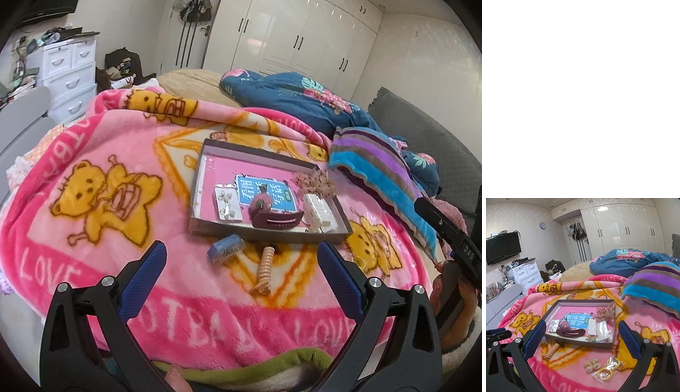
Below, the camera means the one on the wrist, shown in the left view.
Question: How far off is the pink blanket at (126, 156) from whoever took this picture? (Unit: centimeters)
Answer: 33.2cm

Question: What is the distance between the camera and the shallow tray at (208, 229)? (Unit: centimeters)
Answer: 25.5cm

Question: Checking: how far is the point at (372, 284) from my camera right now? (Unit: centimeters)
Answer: 6.1cm

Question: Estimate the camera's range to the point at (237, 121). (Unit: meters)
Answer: 0.527m

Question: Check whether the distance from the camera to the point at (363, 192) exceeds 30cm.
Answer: yep

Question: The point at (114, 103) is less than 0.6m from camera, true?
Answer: yep

